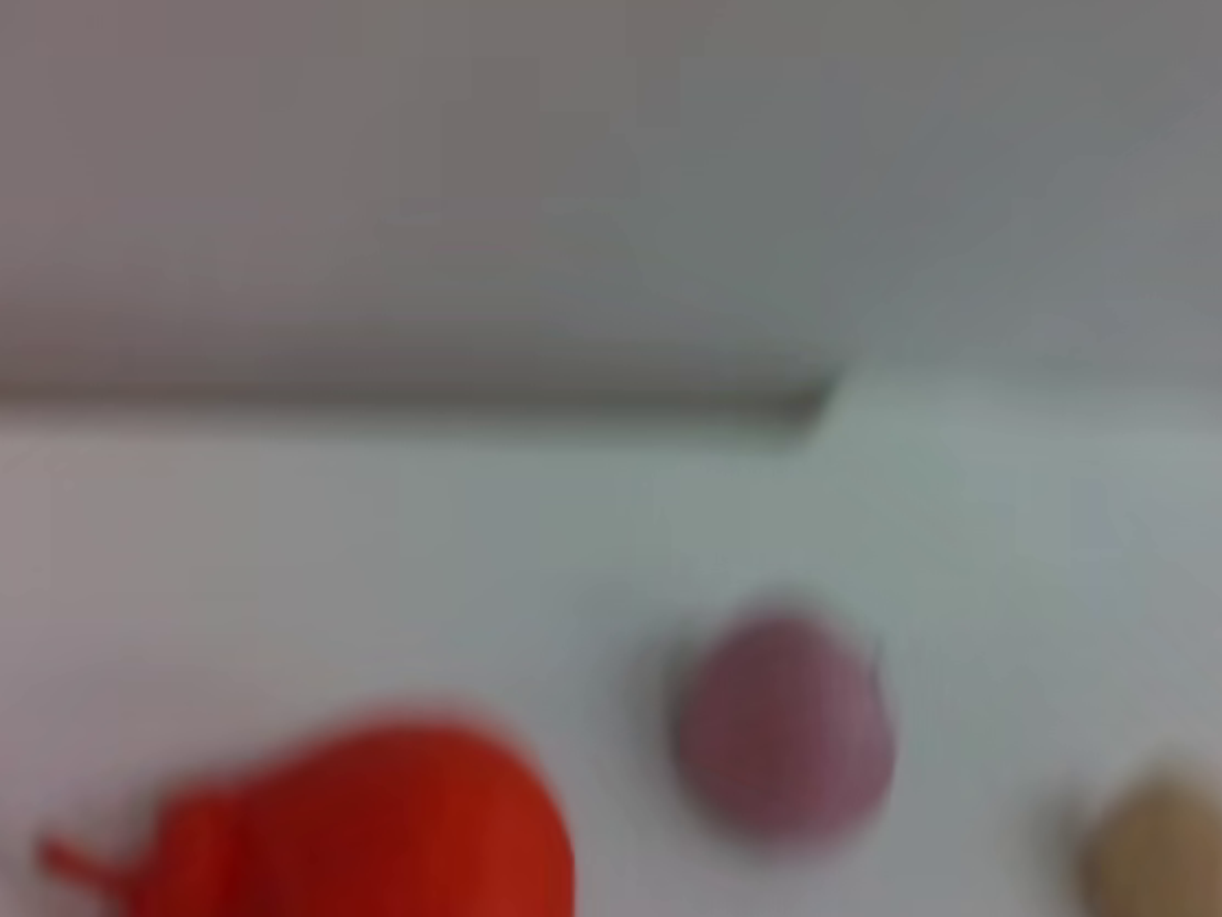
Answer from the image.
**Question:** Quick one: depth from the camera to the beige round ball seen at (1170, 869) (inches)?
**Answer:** 17.0 in

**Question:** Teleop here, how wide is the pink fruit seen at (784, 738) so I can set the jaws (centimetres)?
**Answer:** 6.4 cm

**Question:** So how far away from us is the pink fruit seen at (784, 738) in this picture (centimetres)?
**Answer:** 35.7 cm

